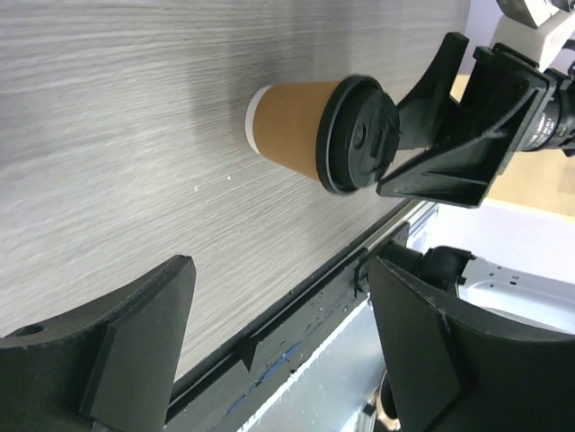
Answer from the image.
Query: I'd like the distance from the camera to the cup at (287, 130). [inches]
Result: 10.2in
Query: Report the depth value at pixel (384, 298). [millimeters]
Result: 126mm
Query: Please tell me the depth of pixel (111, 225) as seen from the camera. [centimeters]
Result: 23.1cm
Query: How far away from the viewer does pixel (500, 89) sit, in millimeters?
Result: 231mm
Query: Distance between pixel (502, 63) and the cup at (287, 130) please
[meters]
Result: 0.159m
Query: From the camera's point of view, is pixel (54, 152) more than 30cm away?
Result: no
